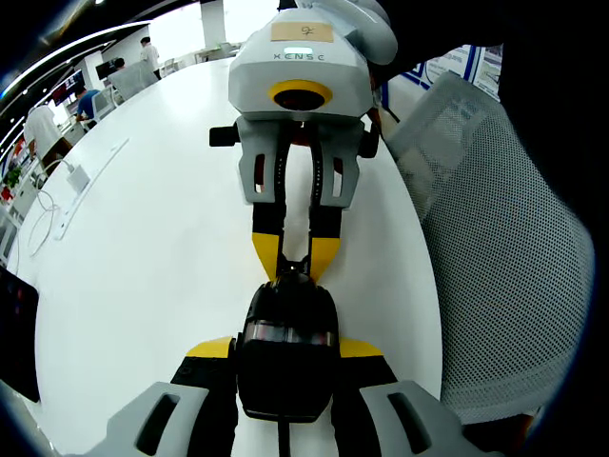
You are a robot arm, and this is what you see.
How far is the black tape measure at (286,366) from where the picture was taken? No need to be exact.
7 centimeters
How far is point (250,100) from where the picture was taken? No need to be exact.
8 centimeters
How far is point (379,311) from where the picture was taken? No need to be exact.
16 centimeters
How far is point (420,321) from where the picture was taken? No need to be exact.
16 centimeters
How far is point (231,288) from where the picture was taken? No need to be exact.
17 centimeters
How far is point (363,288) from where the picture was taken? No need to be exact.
17 centimeters
